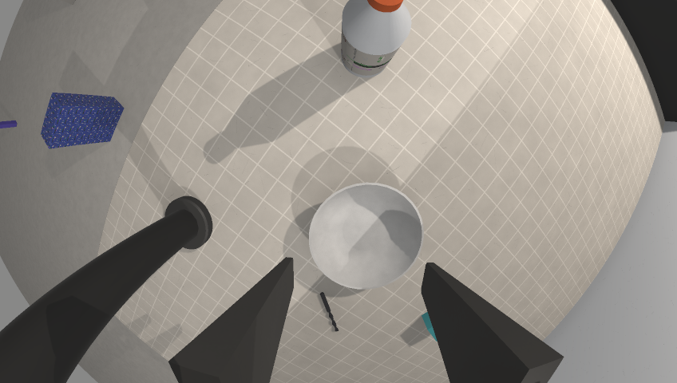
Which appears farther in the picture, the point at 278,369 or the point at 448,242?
the point at 278,369

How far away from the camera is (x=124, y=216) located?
0.397 metres

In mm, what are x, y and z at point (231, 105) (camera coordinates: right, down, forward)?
(-162, -129, 358)

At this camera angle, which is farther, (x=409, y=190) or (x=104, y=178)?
(x=104, y=178)

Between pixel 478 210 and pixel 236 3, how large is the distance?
1.709 feet

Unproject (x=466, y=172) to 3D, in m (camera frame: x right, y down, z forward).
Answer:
(0.202, -0.030, 0.379)

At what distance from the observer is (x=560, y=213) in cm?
39.5

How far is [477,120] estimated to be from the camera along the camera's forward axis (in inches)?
14.21

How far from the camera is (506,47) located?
1.089 ft

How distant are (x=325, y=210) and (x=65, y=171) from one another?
7.453 ft

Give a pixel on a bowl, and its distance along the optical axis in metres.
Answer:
[366, 235], 0.396 metres

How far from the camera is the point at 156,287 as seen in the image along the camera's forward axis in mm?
430

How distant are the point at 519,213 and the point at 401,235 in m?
0.233

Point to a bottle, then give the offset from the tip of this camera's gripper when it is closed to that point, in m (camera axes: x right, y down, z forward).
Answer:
(372, 34), offset (0.021, -0.180, 0.091)

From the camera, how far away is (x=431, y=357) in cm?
46.4

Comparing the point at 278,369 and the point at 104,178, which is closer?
the point at 278,369

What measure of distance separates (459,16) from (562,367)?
79.8 cm

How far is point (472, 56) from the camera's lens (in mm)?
339

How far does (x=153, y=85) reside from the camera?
112.5 cm
